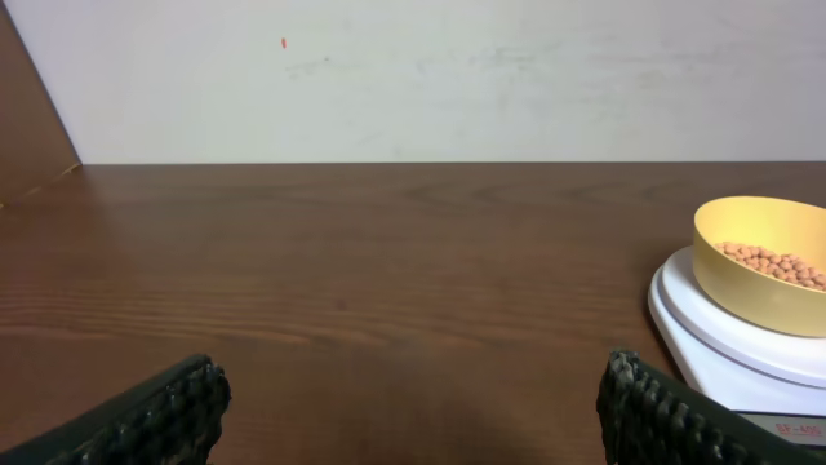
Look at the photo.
the small pale yellow bowl at (778, 225) distance along gripper axis: 21.7 cm.
the white rectangular digital scale at (755, 368) along-axis distance ahead of gripper: 12.2 cm.
the white rectangular digital scale at (755, 368) left/right of gripper: Right.
the small pale yellow bowl at (778, 225) left or right of hand: Right.
